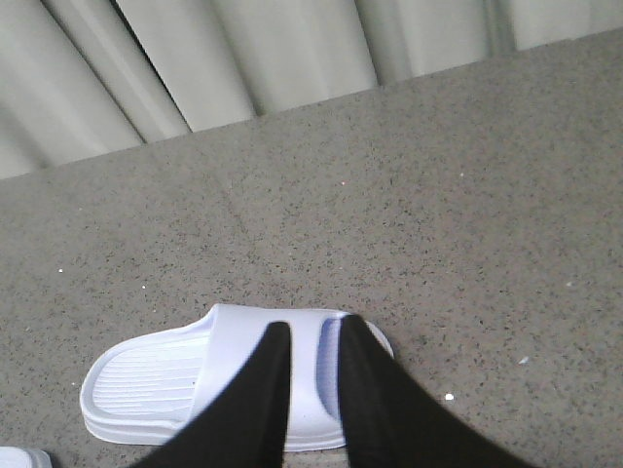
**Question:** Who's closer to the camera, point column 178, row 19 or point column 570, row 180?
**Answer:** point column 570, row 180

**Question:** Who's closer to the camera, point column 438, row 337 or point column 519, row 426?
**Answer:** point column 519, row 426

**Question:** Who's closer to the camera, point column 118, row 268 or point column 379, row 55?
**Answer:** point column 118, row 268

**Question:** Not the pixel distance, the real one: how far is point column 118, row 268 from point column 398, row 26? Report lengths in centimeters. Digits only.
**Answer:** 41.8

